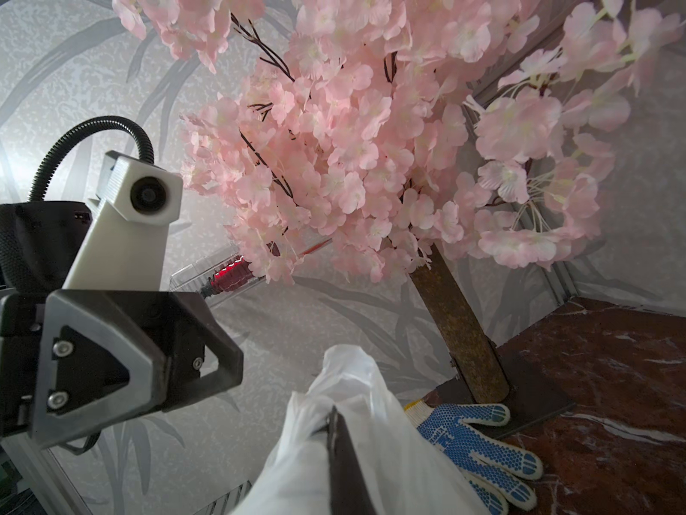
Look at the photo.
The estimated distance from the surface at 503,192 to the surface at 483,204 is 9 centimeters.
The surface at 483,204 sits 33 centimeters from the camera.
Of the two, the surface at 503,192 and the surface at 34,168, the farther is the surface at 34,168.
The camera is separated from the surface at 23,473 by 48 centimeters.
